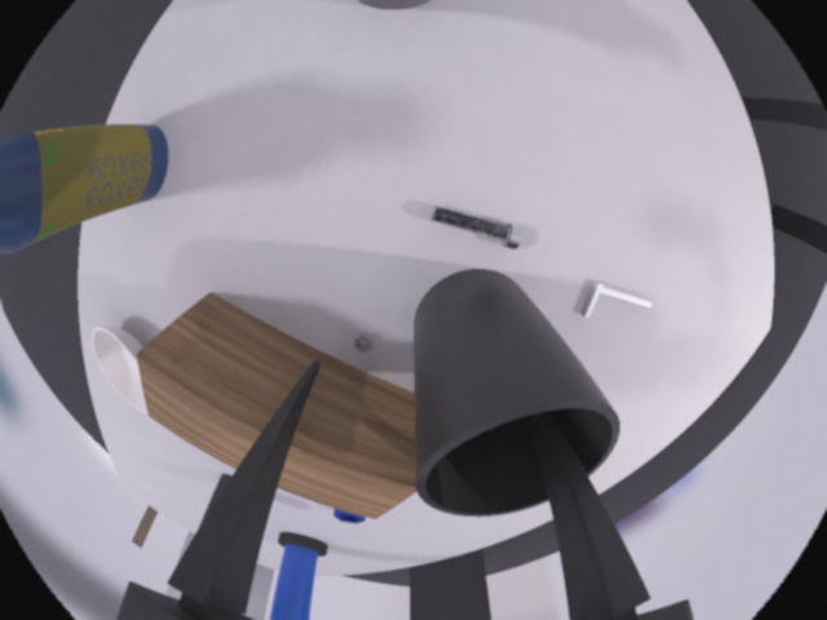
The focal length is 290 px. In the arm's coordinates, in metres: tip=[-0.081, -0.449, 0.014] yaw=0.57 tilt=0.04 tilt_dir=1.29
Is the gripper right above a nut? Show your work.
Nut: at (362, 346)
Where the gripper would land: (415, 338)
Error right in the picture ≈ -0.030 m
Error up in the picture ≈ -0.004 m
Picture right, in the arm's axes = (cos(yaw), sin(yaw)) = (cos(0.57), sin(0.57)) = (0.842, 0.540)
Picture up, in the arm's axes = (-sin(yaw), cos(yaw)) = (-0.540, 0.842)
Move = error right × picture right + error up × picture up = -0.030 × (0.842, 0.540) + (-0.004) × (-0.540, 0.842) = (-0.023, -0.020) m
Goal = tip + move = (-0.081, -0.449) + (-0.023, -0.020) = (-0.104, -0.469) m
Length of the move = √((-0.023)² + (-0.020)²) = 0.030 m
Lined up (within 0.02 m)? 0.030 ≥ 0.02, so no
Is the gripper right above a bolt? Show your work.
Bolt: at (480, 226)
Where the gripper would land: (415, 338)
Error right in the picture ≈ 0.028 m
Error up in the picture ≈ 0.066 m
Picture right, in the arm's axes = (cos(yaw), sin(yaw)) = (cos(0.57), sin(0.57)) = (0.842, 0.540)
Picture up, in the arm's axes = (-sin(yaw), cos(yaw)) = (-0.540, 0.842)
Move = error right × picture right + error up × picture up = 0.028 × (0.842, 0.540) + 0.066 × (-0.540, 0.842) = (-0.012, 0.071) m
Goal = tip + move = (-0.081, -0.449) + (-0.012, 0.071) = (-0.093, -0.378) m
Length of the move = √((-0.012)² + 0.071²) = 0.072 m
Lined up (within 0.02 m)? 0.072 ≥ 0.02, so no
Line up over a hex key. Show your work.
Hex key: at (611, 292)
Where the gripper would land: (415, 338)
Error right in the picture ≈ 0.119 m
Error up in the picture ≈ 0.035 m
Picture right, in the arm's axes = (cos(yaw), sin(yaw)) = (cos(0.57), sin(0.57)) = (0.842, 0.540)
Picture up, in the arm's axes = (-sin(yaw), cos(yaw)) = (-0.540, 0.842)
Move = error right × picture right + error up × picture up = 0.119 × (0.842, 0.540) + 0.035 × (-0.540, 0.842) = (0.081, 0.094) m
Goal = tip + move = (-0.081, -0.449) + (0.081, 0.094) = (0.000, -0.355) m
Length of the move = √(0.081² + 0.094²) = 0.124 m
Already lined up (within 0.02 m)? 0.124 ≥ 0.02, so no
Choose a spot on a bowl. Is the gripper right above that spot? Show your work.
Bowl: at (119, 362)
Where the gripper would land: (415, 338)
Error right in the picture ≈ -0.288 m
Error up in the picture ≈ -0.038 m
Picture right, in the arm's axes = (cos(yaw), sin(yaw)) = (cos(0.57), sin(0.57)) = (0.842, 0.540)
Picture up, in the arm's axes = (-sin(yaw), cos(yaw)) = (-0.540, 0.842)
Move = error right × picture right + error up × picture up = -0.288 × (0.842, 0.540) + (-0.038) × (-0.540, 0.842) = (-0.222, -0.188) m
Goal = tip + move = (-0.081, -0.449) + (-0.222, -0.188) = (-0.303, -0.637) m
Length of the move = √((-0.222)² + (-0.188)²) = 0.291 m
Lined up (within 0.02 m)? 0.291 ≥ 0.02, so no
